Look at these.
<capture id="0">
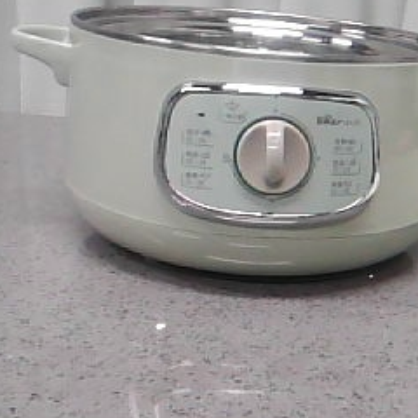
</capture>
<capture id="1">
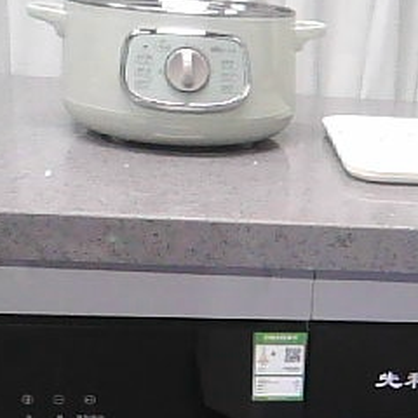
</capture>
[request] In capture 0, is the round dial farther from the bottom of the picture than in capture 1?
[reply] No
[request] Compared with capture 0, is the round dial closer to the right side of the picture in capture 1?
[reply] No
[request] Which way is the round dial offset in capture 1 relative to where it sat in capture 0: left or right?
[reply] Left
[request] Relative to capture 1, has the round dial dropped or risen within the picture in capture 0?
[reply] Dropped
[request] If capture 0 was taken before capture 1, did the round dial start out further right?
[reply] Yes
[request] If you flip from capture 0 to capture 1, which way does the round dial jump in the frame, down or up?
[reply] Up
